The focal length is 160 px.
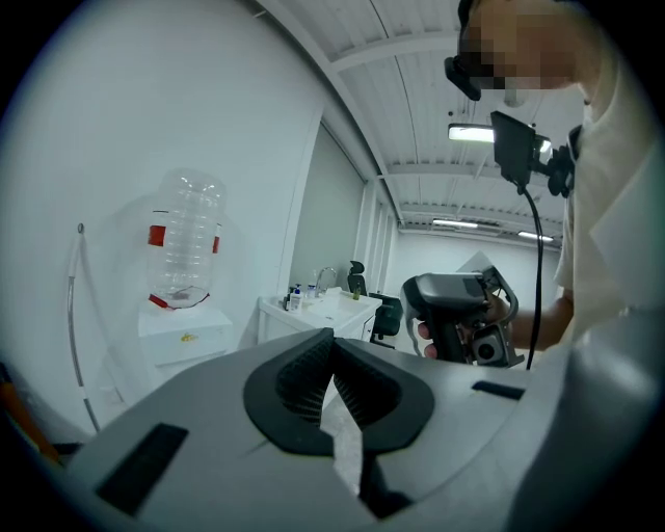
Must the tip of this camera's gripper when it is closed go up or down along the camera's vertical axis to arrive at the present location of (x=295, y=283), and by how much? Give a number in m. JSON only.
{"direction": "down", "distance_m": 0.140}

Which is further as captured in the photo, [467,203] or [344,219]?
[467,203]

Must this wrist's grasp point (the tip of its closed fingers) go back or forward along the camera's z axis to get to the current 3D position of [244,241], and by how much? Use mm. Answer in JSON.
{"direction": "forward", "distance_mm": 659}

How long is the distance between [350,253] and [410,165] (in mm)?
1825

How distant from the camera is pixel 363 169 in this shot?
227.3 centimetres

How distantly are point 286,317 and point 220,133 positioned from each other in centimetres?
98.3

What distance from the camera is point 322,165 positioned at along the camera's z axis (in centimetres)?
148.7

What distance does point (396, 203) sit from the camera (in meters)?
3.55

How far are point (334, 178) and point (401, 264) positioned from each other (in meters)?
4.01

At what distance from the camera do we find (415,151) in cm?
193.9

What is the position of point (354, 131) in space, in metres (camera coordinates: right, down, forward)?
(0.268, -1.630, 1.624)

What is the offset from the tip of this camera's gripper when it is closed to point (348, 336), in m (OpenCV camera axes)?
(0.084, 0.397, 0.779)

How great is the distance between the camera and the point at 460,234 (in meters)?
3.99

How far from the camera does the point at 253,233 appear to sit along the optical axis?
806 mm

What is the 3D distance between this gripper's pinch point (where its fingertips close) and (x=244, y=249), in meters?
0.83

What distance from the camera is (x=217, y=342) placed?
0.41m

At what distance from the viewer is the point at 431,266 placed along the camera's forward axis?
4491 millimetres

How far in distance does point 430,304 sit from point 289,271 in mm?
1051

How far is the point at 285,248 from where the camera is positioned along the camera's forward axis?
1026 millimetres

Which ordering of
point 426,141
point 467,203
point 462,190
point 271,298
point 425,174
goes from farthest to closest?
point 467,203, point 462,190, point 425,174, point 426,141, point 271,298

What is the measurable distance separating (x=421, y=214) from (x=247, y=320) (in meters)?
4.59

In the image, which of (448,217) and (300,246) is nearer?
(300,246)

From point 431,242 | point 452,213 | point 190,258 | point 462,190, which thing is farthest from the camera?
point 431,242

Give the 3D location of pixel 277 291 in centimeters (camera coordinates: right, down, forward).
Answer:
(-37.4, 20.3, 101.6)

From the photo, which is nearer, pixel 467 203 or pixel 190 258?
pixel 190 258

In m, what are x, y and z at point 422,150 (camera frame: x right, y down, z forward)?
(1.328, -1.666, 1.866)

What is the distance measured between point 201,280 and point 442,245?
558.6 cm
